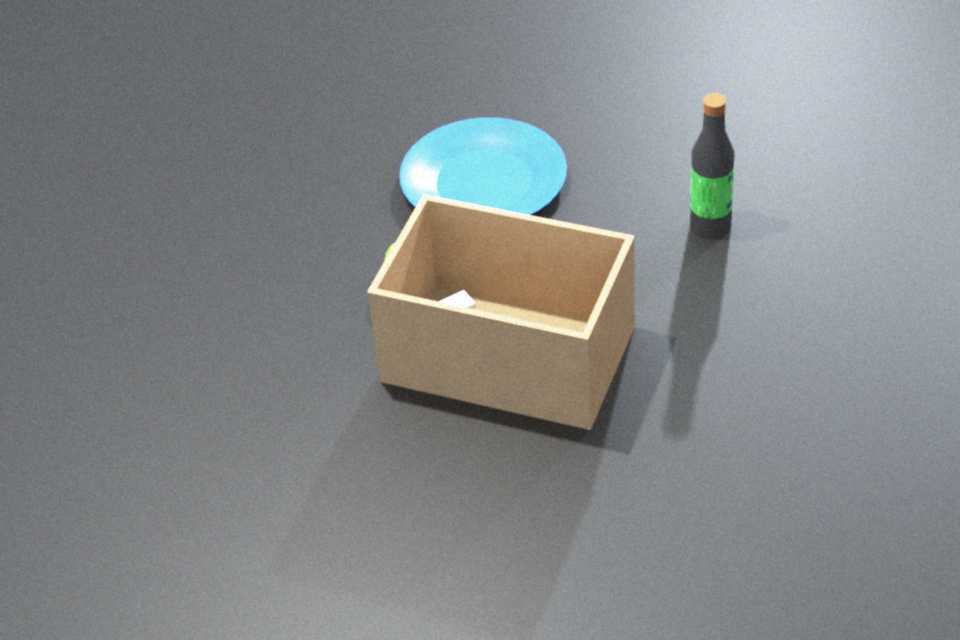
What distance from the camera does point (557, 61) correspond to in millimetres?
3048

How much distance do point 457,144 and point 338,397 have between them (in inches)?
21.11

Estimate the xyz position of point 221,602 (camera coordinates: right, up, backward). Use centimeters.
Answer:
(-31.8, -34.7, -231.5)

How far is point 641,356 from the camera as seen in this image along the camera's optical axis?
256.8 centimetres

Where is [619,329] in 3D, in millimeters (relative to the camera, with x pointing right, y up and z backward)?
(187, -13, -2520)

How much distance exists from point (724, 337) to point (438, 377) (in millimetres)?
400

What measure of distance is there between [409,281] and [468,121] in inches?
17.29

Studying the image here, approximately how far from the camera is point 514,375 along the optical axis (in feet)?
8.06

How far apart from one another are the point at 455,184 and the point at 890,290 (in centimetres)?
66.6

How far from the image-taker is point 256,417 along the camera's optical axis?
99.68 inches

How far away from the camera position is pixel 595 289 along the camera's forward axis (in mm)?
2572

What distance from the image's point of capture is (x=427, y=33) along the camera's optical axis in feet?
10.25

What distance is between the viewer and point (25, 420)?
2.55 metres

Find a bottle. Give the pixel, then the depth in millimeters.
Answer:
(712, 174), 2639 millimeters

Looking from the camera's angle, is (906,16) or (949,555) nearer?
(949,555)

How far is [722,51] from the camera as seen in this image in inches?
119.68

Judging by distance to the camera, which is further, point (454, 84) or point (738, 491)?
point (454, 84)

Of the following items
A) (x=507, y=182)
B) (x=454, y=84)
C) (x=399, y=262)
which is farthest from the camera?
(x=454, y=84)
